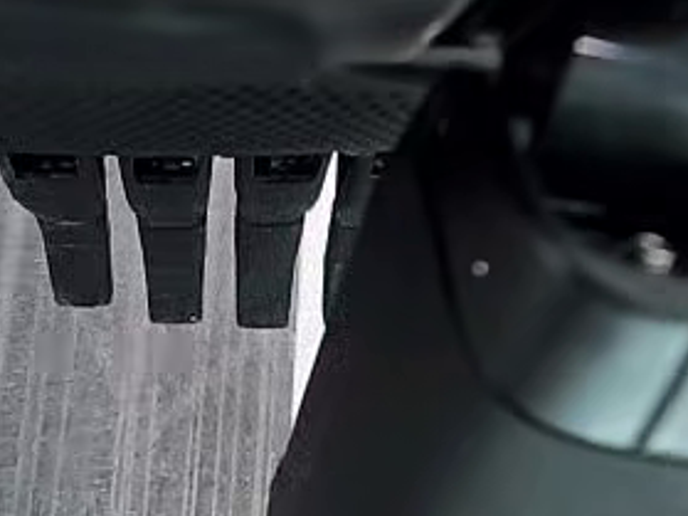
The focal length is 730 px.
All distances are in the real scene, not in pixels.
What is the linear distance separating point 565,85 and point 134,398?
619mm

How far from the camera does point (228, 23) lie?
0.185 feet

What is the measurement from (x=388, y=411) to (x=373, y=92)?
0.032m

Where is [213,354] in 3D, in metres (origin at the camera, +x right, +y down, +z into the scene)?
(-0.121, 0.088, 0.674)

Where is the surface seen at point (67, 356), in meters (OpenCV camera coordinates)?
(-0.238, 0.083, 0.605)

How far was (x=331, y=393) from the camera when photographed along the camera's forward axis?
0.211 ft

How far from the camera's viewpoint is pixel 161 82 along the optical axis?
68 millimetres

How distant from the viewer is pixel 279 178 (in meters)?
0.112

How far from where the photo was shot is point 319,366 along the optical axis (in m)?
0.068

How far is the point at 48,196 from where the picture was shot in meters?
0.118

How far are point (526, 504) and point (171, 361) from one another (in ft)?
2.046

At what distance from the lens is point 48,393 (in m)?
0.587

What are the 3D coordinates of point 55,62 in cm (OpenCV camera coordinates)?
(-2.4, -1.6, 6.2)

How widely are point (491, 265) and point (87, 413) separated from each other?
0.607 meters

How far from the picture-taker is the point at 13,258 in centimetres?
60.8

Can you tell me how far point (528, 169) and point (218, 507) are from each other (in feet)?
2.084

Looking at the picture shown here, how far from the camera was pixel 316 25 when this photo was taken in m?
0.057

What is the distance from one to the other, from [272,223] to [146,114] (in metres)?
0.051
